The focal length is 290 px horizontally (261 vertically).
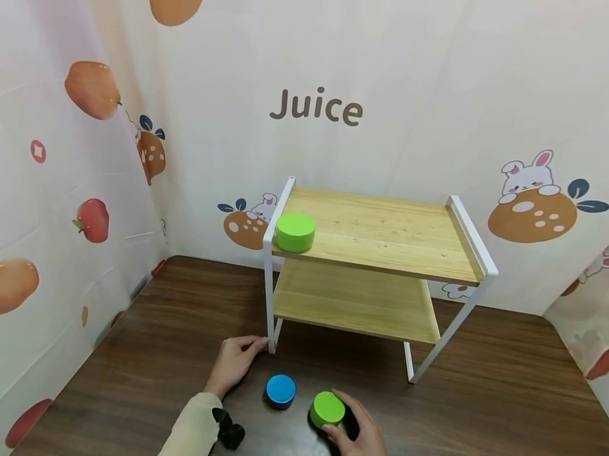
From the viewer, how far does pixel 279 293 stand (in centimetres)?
56.3

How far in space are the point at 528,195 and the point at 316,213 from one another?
1.313ft

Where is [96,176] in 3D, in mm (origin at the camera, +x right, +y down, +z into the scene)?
(-386, -105, 518)

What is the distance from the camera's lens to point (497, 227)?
62.2 centimetres

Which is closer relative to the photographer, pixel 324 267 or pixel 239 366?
pixel 239 366

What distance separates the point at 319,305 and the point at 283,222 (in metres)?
0.220

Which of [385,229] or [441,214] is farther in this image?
[441,214]

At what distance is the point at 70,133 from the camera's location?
0.448 m

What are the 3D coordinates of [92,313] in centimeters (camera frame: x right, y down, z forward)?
(-43.7, 19.6, 57.3)

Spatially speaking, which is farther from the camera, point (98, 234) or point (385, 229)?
point (98, 234)

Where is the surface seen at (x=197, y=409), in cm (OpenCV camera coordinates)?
(-16.9, 31.9, 45.1)

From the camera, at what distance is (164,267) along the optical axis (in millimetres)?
796

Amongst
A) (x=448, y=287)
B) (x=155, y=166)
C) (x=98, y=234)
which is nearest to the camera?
(x=98, y=234)

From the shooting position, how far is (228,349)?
54.7 centimetres

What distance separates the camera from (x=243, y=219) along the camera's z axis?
685 mm

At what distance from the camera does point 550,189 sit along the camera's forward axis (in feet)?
1.815

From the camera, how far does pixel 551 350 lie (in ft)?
2.234

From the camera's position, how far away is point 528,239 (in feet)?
2.015

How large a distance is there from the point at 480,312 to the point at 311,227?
0.608m

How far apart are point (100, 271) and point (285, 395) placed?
45.7 cm

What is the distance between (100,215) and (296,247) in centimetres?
42.7

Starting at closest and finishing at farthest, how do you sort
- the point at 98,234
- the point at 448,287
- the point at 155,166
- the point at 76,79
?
the point at 76,79 < the point at 98,234 < the point at 155,166 < the point at 448,287

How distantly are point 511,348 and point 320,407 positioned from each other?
17.82 inches
